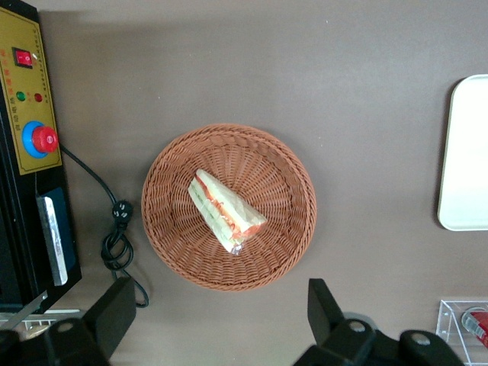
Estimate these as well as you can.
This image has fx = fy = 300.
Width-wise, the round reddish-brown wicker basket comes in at twenty-nine centimetres.
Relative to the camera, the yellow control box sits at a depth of forty-six centimetres.
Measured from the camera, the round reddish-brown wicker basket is fifty-four centimetres away.
